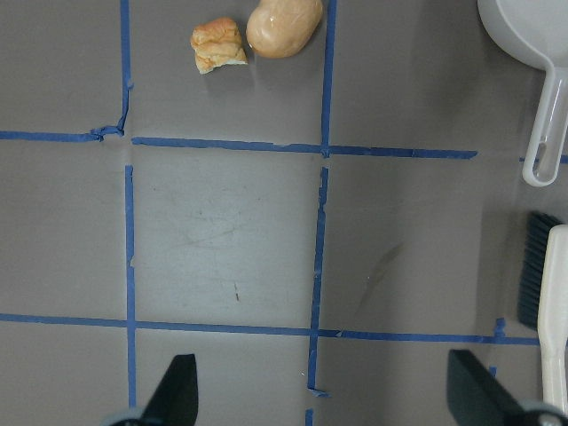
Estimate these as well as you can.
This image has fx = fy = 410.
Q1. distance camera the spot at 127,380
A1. 55.4 centimetres

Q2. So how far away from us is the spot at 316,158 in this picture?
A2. 50.0 centimetres

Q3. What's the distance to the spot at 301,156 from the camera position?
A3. 50.0 centimetres

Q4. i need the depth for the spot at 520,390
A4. 55.1 centimetres

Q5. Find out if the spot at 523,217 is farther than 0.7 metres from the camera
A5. no

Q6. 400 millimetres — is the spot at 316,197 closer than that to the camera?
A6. no

